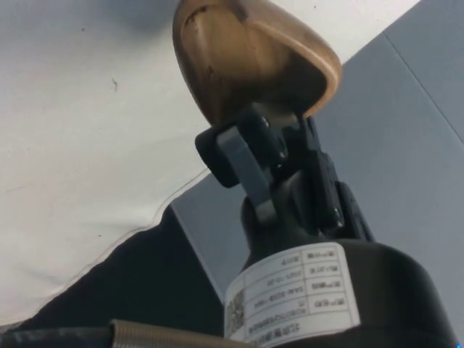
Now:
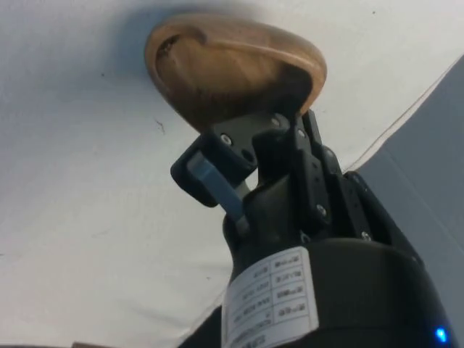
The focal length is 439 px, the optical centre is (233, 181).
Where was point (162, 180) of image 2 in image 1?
[96, 138]
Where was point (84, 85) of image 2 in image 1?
[62, 38]
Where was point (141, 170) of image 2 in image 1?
[81, 126]
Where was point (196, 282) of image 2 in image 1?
[87, 239]
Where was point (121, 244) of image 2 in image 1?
[32, 200]
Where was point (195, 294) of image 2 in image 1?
[82, 251]
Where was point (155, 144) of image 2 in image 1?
[104, 103]
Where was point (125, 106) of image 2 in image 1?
[92, 63]
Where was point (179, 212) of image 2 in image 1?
[99, 170]
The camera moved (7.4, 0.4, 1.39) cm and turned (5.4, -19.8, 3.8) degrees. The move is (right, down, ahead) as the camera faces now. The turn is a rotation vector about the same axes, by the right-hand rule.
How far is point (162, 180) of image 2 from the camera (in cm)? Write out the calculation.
Same point in image 1: (96, 138)
Lens distortion: small
Corrected for the turn = (96, 138) rotated by (-5.4, 19.8, -3.8) degrees = (251, 185)
Disparity in x = 251 − 162 = 89 px
Pixels from centre = 251 − 233 = 18 px
Depth = (focal length × move right − pixels from centre × move ahead) / disparity = (439 × 7.4 − 18 × 1.39) / 89 = (3248.6 − 25.02) / 89 = 3223.58 / 89 = 36.2 cm
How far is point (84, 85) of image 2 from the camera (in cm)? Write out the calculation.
Same point in image 1: (62, 38)
Lens distortion: small
Corrected for the turn = (62, 38) rotated by (-5.4, 19.8, -3.8) degrees = (217, 97)
Disparity in x = 217 − 84 = 133 px
Pixels from centre = 217 − 233 = -16 px
Depth = (focal length × move right − pixels from centre × move ahead) / disparity = (439 × 7.4 − (-16) × 1.39) / 133 = (3248.6 − (-22.24)) / 133 = 3270.84 / 133 = 24.6 cm
